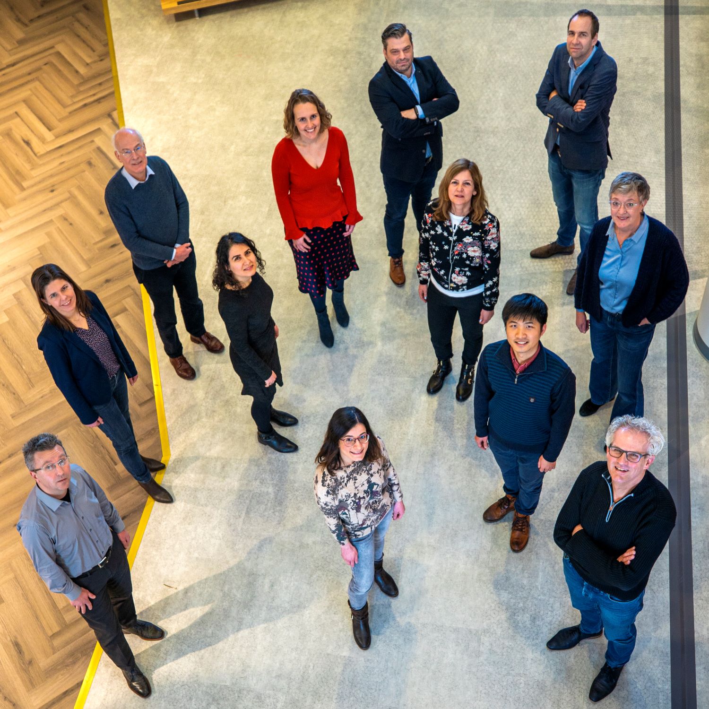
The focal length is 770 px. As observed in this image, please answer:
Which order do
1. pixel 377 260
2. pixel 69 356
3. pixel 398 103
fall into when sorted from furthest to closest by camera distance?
pixel 377 260 → pixel 398 103 → pixel 69 356

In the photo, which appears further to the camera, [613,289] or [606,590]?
[613,289]

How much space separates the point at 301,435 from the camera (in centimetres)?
500

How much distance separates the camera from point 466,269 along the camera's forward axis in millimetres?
4309

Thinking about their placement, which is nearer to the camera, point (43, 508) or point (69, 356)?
point (43, 508)

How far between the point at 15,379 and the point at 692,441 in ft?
15.0

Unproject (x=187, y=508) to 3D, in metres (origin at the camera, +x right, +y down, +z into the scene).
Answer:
(-1.03, 0.95, 4.77)

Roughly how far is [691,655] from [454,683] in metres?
1.20

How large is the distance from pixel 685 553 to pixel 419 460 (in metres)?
1.58

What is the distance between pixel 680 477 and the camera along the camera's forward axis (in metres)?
4.52

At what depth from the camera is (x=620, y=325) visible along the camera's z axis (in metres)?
4.23

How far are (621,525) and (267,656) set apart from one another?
81.0 inches

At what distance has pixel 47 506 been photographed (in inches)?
135

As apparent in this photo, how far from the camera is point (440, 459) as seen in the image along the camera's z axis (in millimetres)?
4785

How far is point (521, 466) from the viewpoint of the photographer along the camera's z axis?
4047mm

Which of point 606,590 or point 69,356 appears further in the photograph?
point 69,356

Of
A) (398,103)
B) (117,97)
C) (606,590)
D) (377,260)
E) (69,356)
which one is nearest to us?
(606,590)

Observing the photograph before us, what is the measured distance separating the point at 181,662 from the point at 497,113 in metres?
4.97

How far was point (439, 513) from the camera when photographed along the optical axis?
15.0 feet

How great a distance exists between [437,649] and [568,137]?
3.14 m

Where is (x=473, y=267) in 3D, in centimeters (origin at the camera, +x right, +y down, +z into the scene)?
(66, -48, 430)

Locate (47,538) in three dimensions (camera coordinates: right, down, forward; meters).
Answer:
(-1.35, 0.81, 3.42)

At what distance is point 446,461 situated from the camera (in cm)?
477
